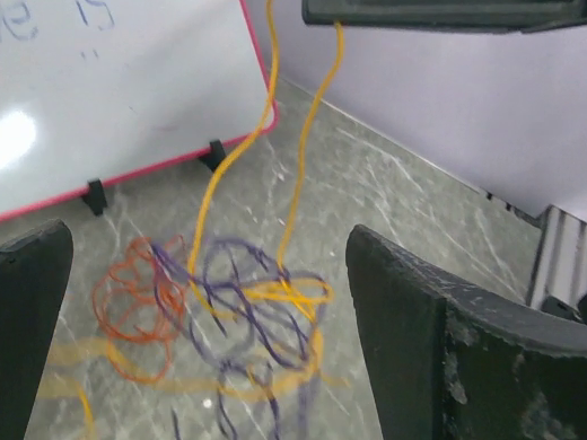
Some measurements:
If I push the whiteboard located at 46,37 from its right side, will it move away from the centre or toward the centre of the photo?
away from the centre
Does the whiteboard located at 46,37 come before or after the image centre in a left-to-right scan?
before
